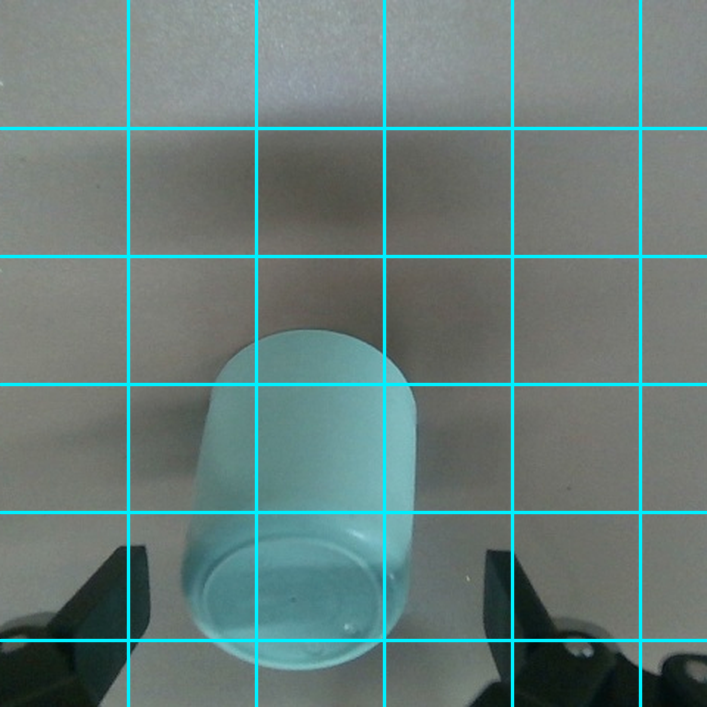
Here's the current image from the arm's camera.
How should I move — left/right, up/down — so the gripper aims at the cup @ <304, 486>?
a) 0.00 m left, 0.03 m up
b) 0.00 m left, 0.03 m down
a
